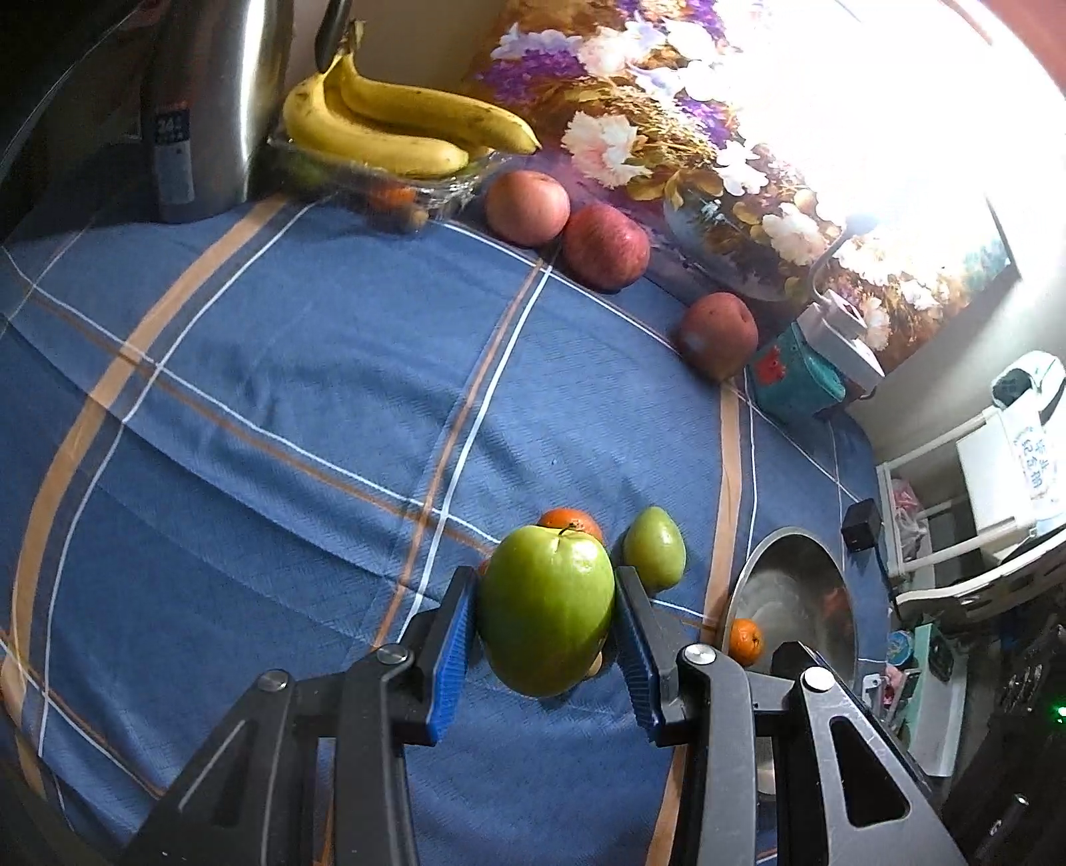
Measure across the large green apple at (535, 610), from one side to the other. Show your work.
Actual span ≈ 3.6 cm
Opposite edges: (477, 606), (612, 617)
Span in pixels = √((612 − 477)² + (617 − 606)²) = 135 px
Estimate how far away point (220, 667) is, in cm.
13.2
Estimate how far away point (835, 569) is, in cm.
30.9
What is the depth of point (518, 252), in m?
0.307
